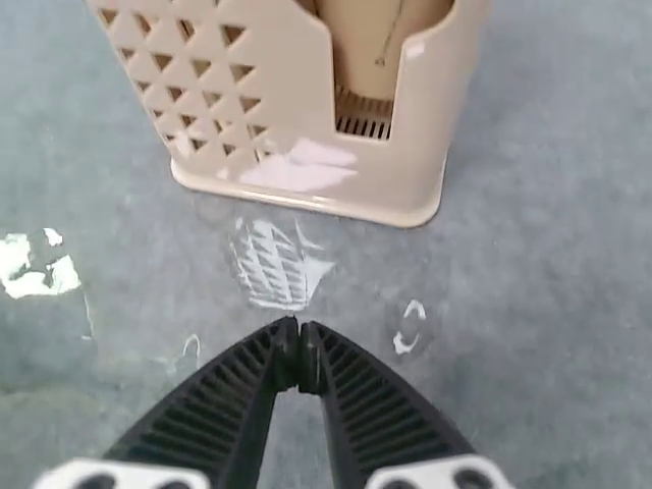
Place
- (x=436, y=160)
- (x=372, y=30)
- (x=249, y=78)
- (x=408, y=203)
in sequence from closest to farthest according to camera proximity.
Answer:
(x=372, y=30)
(x=249, y=78)
(x=436, y=160)
(x=408, y=203)

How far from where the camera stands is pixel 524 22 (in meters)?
0.303

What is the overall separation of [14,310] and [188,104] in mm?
128

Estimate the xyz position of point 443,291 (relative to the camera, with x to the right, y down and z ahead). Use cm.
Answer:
(5.0, 2.2, 21.3)

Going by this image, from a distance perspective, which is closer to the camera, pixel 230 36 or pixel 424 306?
pixel 230 36

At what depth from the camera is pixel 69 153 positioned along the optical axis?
0.857 ft

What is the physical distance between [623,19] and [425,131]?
22.4 centimetres

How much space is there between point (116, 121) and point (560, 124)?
0.257 metres

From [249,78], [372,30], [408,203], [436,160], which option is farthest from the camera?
[408,203]

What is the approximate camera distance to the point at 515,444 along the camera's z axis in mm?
180

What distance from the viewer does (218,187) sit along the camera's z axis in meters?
0.240

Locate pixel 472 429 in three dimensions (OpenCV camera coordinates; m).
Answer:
(0.054, 0.073, 0.184)

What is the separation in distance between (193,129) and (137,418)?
0.125 meters

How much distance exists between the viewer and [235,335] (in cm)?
20.6

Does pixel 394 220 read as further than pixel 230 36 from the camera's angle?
Yes

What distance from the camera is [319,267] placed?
0.221 m

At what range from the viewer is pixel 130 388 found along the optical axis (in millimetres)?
195

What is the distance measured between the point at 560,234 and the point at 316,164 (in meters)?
0.125

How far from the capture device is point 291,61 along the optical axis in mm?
159

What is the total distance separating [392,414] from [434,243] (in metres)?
0.143

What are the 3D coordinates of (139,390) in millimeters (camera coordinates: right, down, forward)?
(-83, 62, 195)

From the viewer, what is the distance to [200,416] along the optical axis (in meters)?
0.089

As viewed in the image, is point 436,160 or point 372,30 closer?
point 372,30
